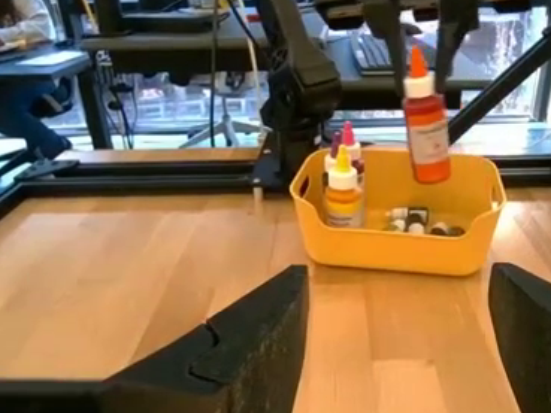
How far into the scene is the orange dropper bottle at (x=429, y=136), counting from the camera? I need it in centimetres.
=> 41.9 centimetres
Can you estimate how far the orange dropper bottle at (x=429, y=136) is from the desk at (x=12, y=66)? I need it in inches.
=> 70.4 inches
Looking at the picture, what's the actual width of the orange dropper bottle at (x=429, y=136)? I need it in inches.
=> 1.4 inches
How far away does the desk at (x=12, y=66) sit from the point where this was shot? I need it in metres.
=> 1.657 metres
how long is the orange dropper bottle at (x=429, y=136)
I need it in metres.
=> 0.117 metres
